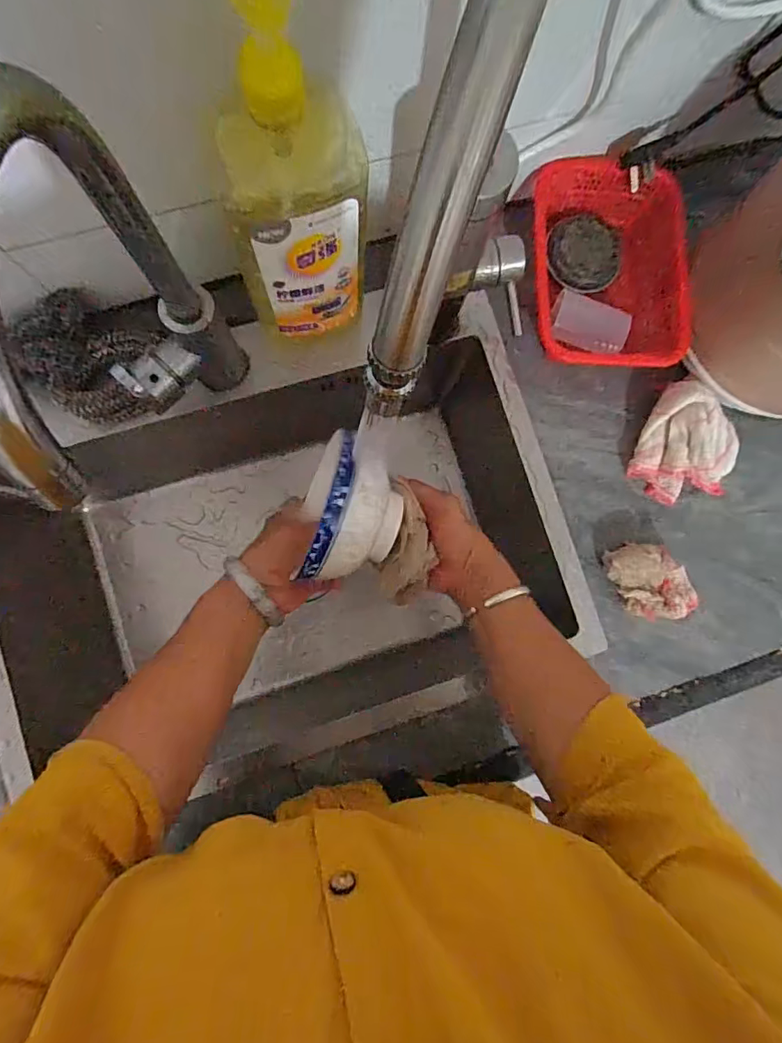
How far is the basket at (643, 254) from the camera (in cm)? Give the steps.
Edges: (610, 157), (610, 367)
Actual size ≈ 21.4 cm
Size in the image = 367 - 157 = 210 px
Focal length ≈ 480 px
Depth = focal length * actual size / size in the image = 480 * 21.4 / 210 = 48.9 cm
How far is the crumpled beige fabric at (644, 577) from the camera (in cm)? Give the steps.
Edges: (606, 551), (696, 609)
Actual size ≈ 10.7 cm
Size in the image = sqrt((696 - 606)^2 + (609 - 551)^2) = 107 px
Depth = focal length * actual size / size in the image = 480 * 10.7 / 107 = 48.0 cm
